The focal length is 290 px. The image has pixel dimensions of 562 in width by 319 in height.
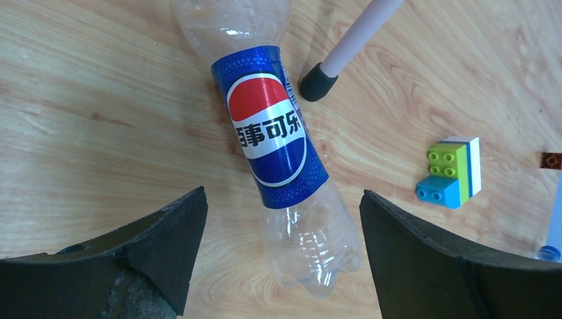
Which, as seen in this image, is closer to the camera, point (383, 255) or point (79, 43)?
point (383, 255)

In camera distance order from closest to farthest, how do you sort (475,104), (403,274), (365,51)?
1. (403,274)
2. (365,51)
3. (475,104)

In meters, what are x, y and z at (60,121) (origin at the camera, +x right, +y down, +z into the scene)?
(-0.105, -0.018, 0.137)

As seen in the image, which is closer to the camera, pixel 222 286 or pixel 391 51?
pixel 222 286

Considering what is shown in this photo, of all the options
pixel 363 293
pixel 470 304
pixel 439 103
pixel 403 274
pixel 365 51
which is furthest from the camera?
pixel 439 103

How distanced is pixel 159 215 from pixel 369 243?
0.302ft

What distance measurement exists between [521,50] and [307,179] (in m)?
0.496

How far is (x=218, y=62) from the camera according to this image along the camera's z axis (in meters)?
0.133

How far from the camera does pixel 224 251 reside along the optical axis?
0.625 feet

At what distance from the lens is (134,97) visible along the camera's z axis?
154 mm

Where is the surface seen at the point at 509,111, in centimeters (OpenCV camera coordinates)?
(35.1, -7.3, 43.1)

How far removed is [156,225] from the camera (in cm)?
9.4

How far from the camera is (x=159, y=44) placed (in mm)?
158

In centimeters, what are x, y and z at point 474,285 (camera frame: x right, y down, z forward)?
(4.2, 2.8, 6.1)

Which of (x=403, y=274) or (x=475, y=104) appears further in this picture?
(x=475, y=104)

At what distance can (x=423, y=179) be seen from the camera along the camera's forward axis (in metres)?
0.314

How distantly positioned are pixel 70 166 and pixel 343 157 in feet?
0.613

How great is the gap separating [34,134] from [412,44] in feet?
0.995

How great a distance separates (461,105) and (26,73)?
400 millimetres

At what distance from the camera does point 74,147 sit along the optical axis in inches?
5.58

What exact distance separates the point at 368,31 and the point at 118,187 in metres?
0.162

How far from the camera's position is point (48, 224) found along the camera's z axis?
0.138m

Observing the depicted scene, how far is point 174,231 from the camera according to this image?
105 mm
